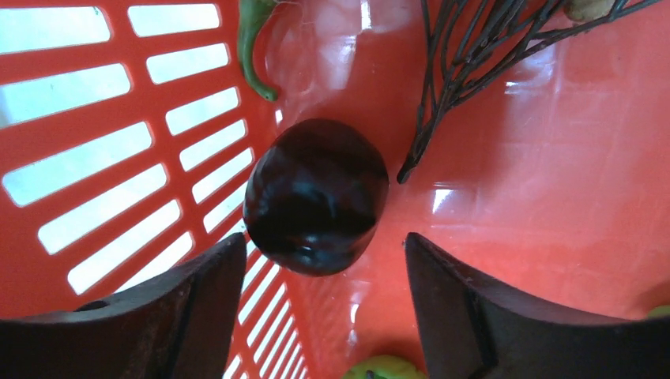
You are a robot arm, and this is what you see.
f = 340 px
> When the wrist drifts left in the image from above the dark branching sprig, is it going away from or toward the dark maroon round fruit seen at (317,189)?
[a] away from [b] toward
b
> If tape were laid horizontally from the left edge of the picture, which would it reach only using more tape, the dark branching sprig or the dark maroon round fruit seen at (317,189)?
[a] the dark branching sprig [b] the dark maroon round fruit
a
